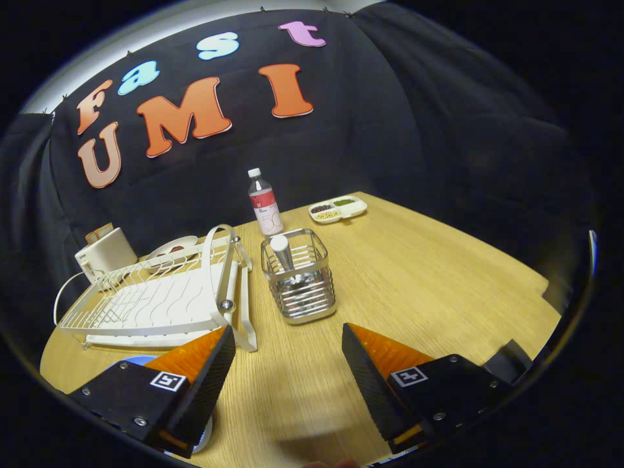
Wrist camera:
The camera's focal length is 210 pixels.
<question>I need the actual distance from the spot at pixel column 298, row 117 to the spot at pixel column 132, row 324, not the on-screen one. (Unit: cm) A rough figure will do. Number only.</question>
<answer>84</answer>
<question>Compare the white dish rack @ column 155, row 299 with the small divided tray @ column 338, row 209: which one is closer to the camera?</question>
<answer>white dish rack</answer>
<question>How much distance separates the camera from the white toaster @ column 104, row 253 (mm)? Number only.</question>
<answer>390</answer>
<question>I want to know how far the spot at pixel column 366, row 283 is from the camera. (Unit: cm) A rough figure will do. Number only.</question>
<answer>28</answer>
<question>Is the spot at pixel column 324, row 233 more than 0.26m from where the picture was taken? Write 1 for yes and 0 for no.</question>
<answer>1</answer>
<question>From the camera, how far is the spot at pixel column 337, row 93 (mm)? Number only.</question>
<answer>649</answer>
